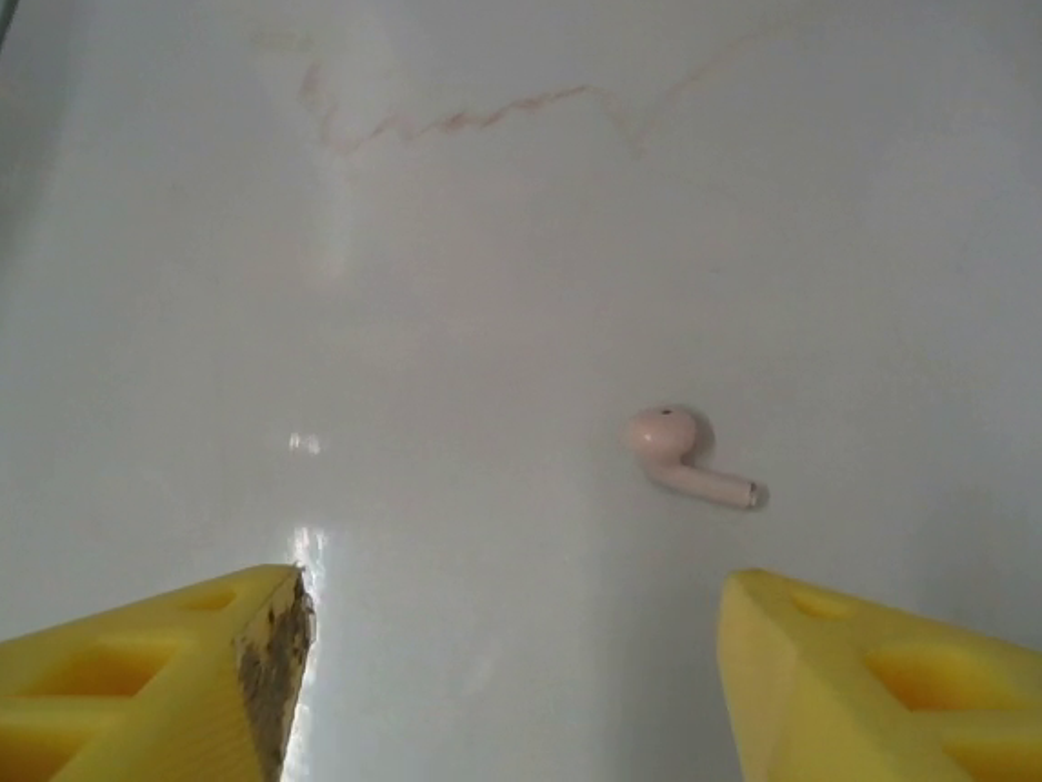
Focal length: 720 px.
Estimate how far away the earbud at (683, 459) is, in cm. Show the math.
Real size ≈ 2.9 cm
Opposite edges: (639, 414), (731, 507)
Apparent size = √((731 − 639)² + (507 − 414)²) = 131 px
Depth = focal length × real size ÷ apparent size = 720 × 2.9 ÷ 131 = 15.9 cm
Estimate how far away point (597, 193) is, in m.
0.201
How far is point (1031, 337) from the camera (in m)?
0.163
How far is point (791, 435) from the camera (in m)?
0.166
